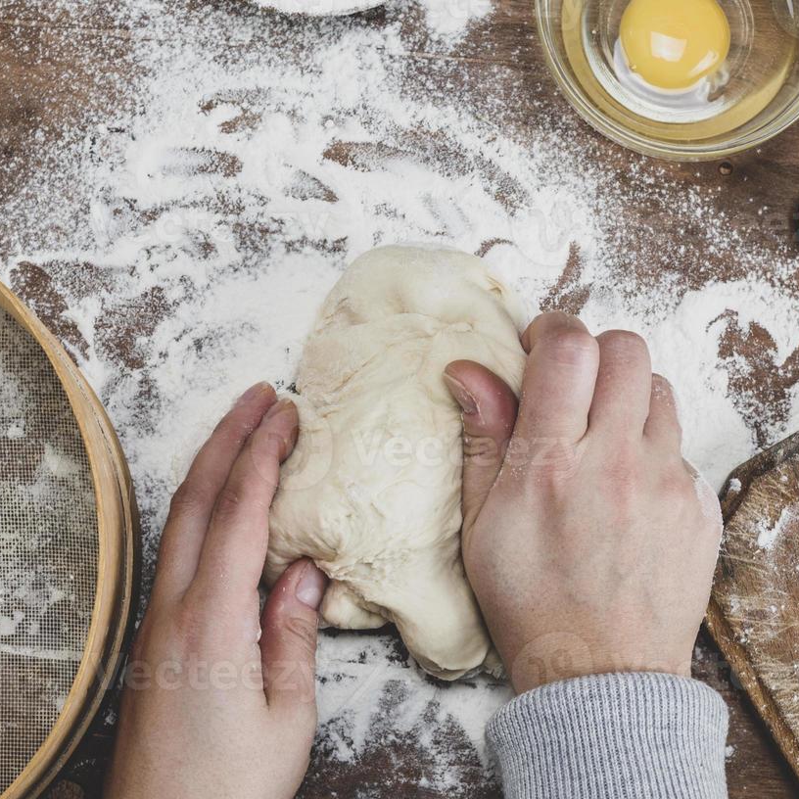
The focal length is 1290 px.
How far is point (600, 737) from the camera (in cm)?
44.2
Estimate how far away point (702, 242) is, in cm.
52.7
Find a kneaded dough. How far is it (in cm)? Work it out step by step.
Location: (393, 446)
Edge pixels: (379, 624), (409, 247)
Span in pixels = √((409 − 379)² + (624 − 247)²) = 378 px
Real span ≈ 14.0 cm
Depth = focal length × real span / span in pixels = 1290 × 14.0 / 378 = 47.8 cm
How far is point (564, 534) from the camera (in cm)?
46.5
